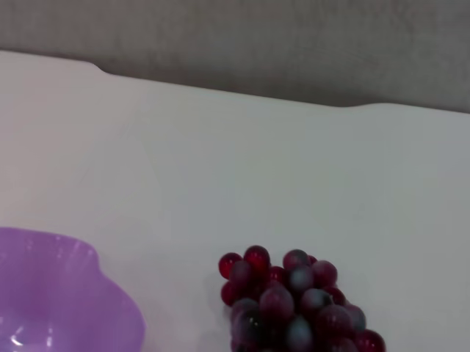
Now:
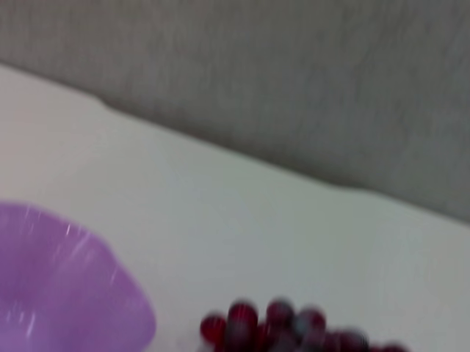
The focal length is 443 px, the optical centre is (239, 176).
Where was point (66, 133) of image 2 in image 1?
[68, 115]
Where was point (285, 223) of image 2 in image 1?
[289, 165]
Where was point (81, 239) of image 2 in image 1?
[74, 250]
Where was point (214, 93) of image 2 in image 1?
[201, 35]
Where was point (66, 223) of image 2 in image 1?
[58, 237]
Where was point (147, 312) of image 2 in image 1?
[136, 315]
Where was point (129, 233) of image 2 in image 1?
[136, 214]
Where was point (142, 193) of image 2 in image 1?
[145, 166]
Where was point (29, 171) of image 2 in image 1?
[38, 167]
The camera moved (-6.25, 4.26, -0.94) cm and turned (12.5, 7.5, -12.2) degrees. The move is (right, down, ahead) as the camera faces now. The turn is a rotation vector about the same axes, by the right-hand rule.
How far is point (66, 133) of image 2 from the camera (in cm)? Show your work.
Same point in image 1: (68, 115)
Lens distortion: small
Corrected for the turn = (68, 115) rotated by (-12.5, -7.5, 12.2) degrees = (9, 168)
Parallax in x = 9 - 66 = -57 px
Pixels from centre = 9 - 239 = -230 px
Depth = (focal length * move right - pixels from centre * move ahead) / parallax = (443 * (-6.25) - (-230) * (-0.94)) / (-57) = (-2768.75 - 216.2) / (-57) = -2984.95 / (-57) = 52.4 cm
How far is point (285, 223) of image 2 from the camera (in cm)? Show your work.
Same point in image 1: (289, 165)
Lens distortion: small
Corrected for the turn = (289, 165) rotated by (-12.5, -7.5, 12.2) degrees = (222, 267)
Parallax in x = 222 - 285 = -63 px
Pixels from centre = 222 - 239 = -17 px
Depth = (focal length * move right - pixels from centre * move ahead) / parallax = (443 * (-6.25) - (-17) * (-0.94)) / (-63) = (-2768.75 - 15.98) / (-63) = -2784.73 / (-63) = 44.2 cm
